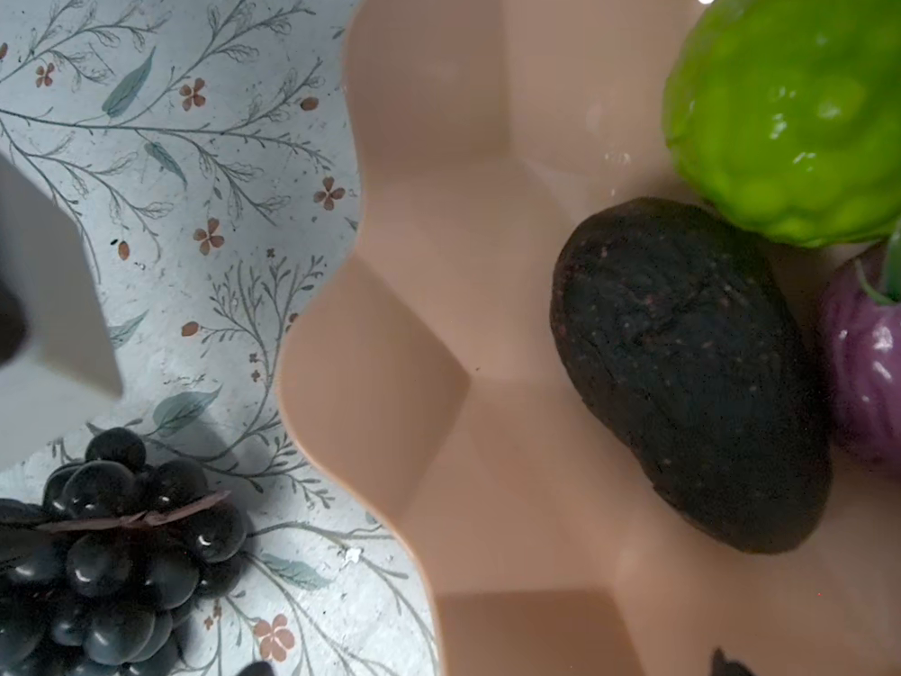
The bumpy lime-green fruit at <836, 89> doesn't move. Which way, right or left, does the black avocado at <692, 367> need to travel in the image to reach it?
Answer: right
Is the black avocado at <692, 367> less wide than 2 centimetres? True or false?
Answer: false
To head to the black avocado at <692, 367>, should the bumpy lime-green fruit at <836, 89> move down or up in the image?
Answer: down
